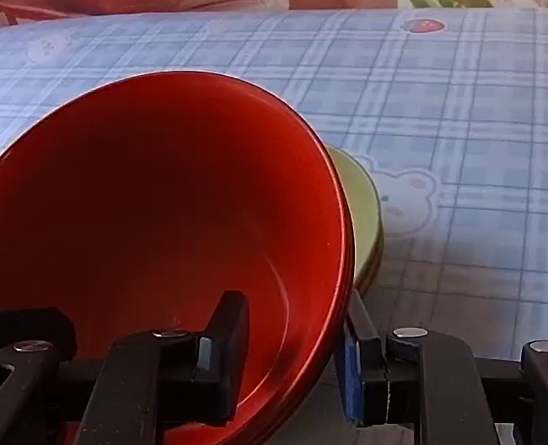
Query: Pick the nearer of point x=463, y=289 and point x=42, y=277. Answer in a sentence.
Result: The nearer one is point x=42, y=277.
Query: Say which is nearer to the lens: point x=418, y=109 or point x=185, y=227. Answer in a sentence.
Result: That would be point x=185, y=227.
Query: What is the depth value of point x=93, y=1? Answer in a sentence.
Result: The depth is 67.8 cm.
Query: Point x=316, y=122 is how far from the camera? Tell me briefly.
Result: Somewhere near 36.9 cm.
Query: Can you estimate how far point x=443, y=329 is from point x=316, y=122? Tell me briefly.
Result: Straight line: 16.3 cm.
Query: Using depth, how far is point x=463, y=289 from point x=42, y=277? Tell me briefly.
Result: About 17.0 cm, straight-line.
